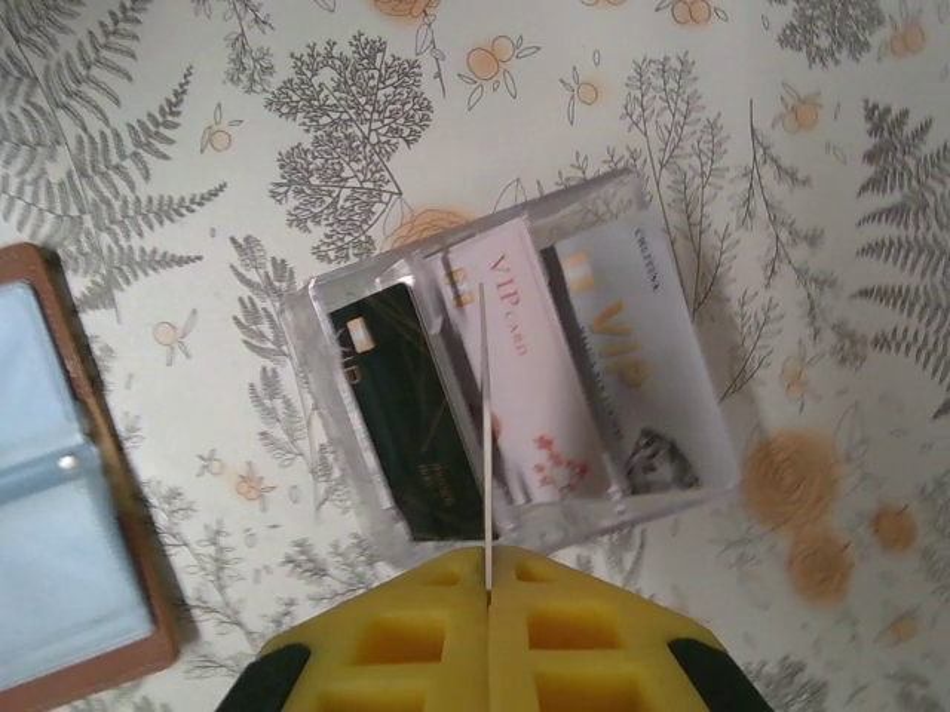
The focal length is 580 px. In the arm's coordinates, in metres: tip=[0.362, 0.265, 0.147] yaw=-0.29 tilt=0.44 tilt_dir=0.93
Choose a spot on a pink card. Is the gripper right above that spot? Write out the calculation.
Pink card: at (520, 356)
Going straight down, the gripper lands at: (436, 459)
Offset right in the image ≈ 0.026 m
Offset up in the image ≈ 0.033 m
Image right, in the arm's axes = (cos(yaw), sin(yaw)) = (cos(-0.29), sin(-0.29)) = (0.958, -0.286)
Image up, in the arm's axes = (-sin(yaw), cos(yaw)) = (0.286, 0.958)
Move = offset right × image right + offset up × image up = 0.026 × (0.958, -0.286) + 0.033 × (0.286, 0.958) = (0.034, 0.024) m
New position = tip + move = (0.362, 0.265) + (0.034, 0.024) = (0.396, 0.289) m
Length of the move = √(0.034² + 0.024²) = 0.042 m
Lined up (within 0.02 m)? 0.042 ≥ 0.02, so no
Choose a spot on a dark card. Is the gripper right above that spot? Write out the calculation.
Dark card: at (394, 423)
Going straight down, the gripper lands at: (436, 459)
Offset right in the image ≈ -0.013 m
Offset up in the image ≈ 0.011 m
Image right, in the arm's axes = (cos(yaw), sin(yaw)) = (cos(-0.29), sin(-0.29)) = (0.958, -0.286)
Image up, in the arm's axes = (-sin(yaw), cos(yaw)) = (0.286, 0.958)
Move = offset right × image right + offset up × image up = -0.013 × (0.958, -0.286) + 0.011 × (0.286, 0.958) = (-0.009, 0.014) m
New position = tip + move = (0.362, 0.265) + (-0.009, 0.014) = (0.353, 0.279) m
Length of the move = √((-0.009)² + 0.014²) = 0.017 m
Lined up (within 0.02 m)? 0.017 < 0.02, so yes
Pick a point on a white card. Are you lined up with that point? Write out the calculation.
White card: at (624, 356)
Going straight down, the gripper lands at: (436, 459)
Offset right in the image ≈ 0.057 m
Offset up in the image ≈ 0.033 m
Image right, in the arm's axes = (cos(yaw), sin(yaw)) = (cos(-0.29), sin(-0.29)) = (0.958, -0.286)
Image up, in the arm's axes = (-sin(yaw), cos(yaw)) = (0.286, 0.958)
Move = offset right × image right + offset up × image up = 0.057 × (0.958, -0.286) + 0.033 × (0.286, 0.958) = (0.064, 0.015) m
New position = tip + move = (0.362, 0.265) + (0.064, 0.015) = (0.426, 0.280) m
Length of the move = √(0.064² + 0.015²) = 0.066 m
Lined up (within 0.02 m)? 0.066 ≥ 0.02, so no
